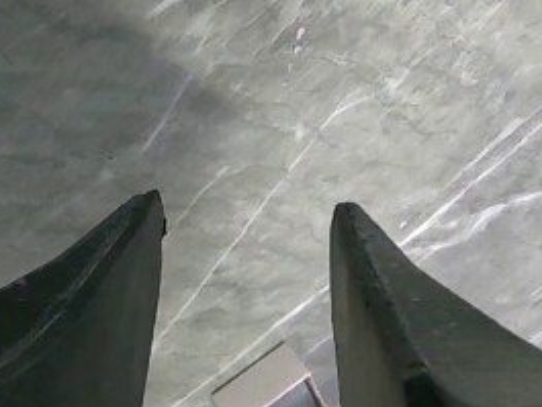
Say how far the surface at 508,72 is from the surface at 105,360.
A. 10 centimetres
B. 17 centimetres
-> B.
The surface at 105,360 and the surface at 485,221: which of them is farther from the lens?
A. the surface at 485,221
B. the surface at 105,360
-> A.
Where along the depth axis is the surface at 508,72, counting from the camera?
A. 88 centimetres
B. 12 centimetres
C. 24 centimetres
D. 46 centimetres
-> C.
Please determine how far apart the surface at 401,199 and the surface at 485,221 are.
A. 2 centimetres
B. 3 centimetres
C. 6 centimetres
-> C.
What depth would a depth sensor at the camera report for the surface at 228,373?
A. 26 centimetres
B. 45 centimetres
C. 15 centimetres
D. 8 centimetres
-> A.
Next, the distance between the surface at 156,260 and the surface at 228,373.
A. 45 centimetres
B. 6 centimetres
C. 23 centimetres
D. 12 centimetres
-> D.
